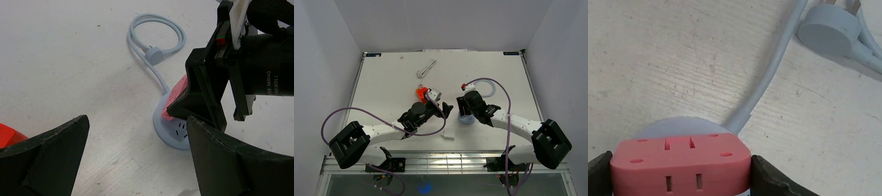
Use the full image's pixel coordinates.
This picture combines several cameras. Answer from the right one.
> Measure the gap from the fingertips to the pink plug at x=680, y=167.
~2.2 cm
